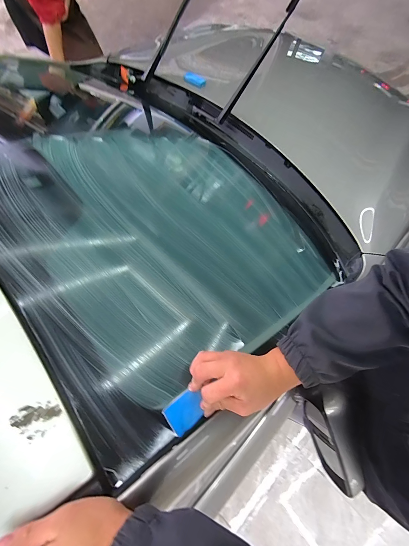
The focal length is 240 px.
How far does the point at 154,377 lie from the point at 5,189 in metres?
0.43

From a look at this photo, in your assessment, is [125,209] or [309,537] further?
[309,537]

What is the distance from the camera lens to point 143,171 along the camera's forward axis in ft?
2.02

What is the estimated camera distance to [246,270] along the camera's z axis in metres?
0.56

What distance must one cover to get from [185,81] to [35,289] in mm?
1167

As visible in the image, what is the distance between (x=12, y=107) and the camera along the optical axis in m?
1.12

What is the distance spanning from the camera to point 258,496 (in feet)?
4.60

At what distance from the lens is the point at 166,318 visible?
0.41 m

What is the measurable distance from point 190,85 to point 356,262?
40.93 inches

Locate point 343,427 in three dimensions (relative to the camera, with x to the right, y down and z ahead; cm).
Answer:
(32.1, 35.7, 54.9)

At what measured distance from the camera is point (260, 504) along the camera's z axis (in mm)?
1390

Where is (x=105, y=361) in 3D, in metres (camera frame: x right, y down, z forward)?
(-0.143, 0.128, 0.343)

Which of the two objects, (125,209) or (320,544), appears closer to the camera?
(125,209)

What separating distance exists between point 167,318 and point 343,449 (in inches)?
20.33

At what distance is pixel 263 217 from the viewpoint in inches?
28.72

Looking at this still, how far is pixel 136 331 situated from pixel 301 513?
1.80 meters

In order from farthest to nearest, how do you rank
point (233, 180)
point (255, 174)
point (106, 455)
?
point (255, 174) > point (233, 180) > point (106, 455)

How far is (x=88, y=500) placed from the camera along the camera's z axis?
0.26 metres

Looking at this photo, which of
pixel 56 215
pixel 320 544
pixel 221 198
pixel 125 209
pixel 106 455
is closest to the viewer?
pixel 106 455

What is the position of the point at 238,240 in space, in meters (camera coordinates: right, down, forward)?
(0.090, -0.085, 0.618)

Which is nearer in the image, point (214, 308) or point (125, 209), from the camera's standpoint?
point (214, 308)

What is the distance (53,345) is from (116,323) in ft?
0.29

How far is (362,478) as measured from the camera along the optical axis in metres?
0.53
